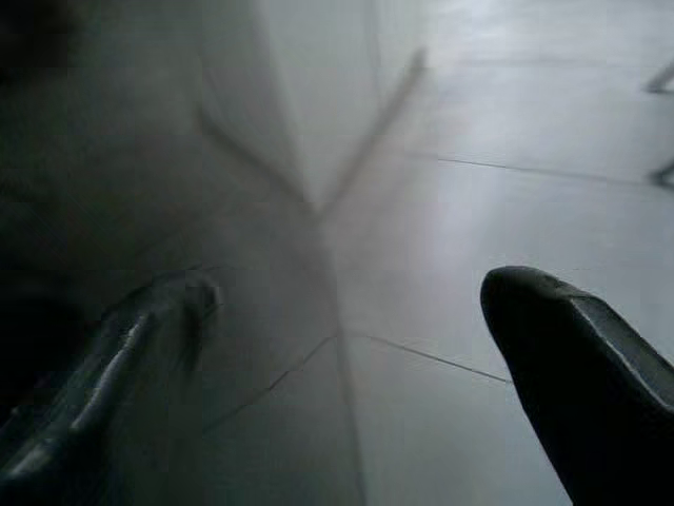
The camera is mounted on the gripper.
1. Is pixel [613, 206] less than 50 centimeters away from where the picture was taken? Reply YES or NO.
NO
